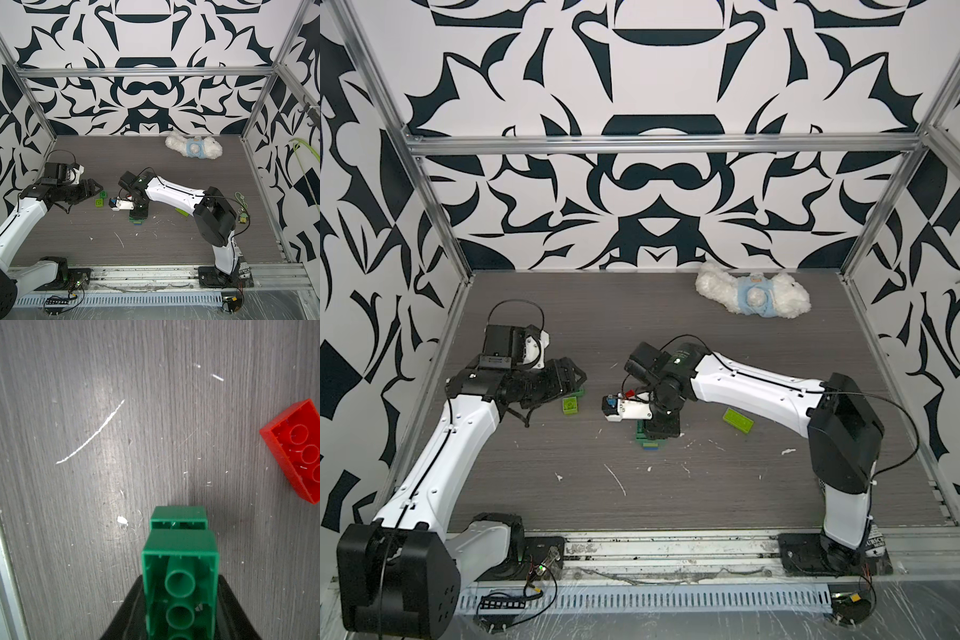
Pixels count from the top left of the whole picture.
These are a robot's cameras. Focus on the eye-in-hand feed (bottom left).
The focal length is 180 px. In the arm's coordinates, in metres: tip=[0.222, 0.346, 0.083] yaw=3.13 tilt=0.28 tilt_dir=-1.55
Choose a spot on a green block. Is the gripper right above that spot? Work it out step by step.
Green block: pixel (179, 541)
Going straight down, the gripper lands at: (186, 583)
Gap right in the image ≈ -0.003 m
Gap up in the image ≈ 0.028 m
Image right, in the arm's axes = (cos(yaw), sin(yaw)) = (cos(3.13), sin(3.13)) = (-1.000, 0.012)
Image up, in the arm's axes = (-sin(yaw), cos(yaw)) = (-0.012, -1.000)
Move = gap right × image right + gap up × image up = -0.003 × (-1.000, 0.012) + 0.028 × (-0.012, -1.000) = (0.003, -0.028) m
Target = tip + move = (0.222, 0.346) + (0.003, -0.028) = (0.225, 0.318) m
Length of the move = √(0.003² + (-0.028)²) = 0.028 m
Lined up (within 0.02 m)? 0.028 ≥ 0.02, so no
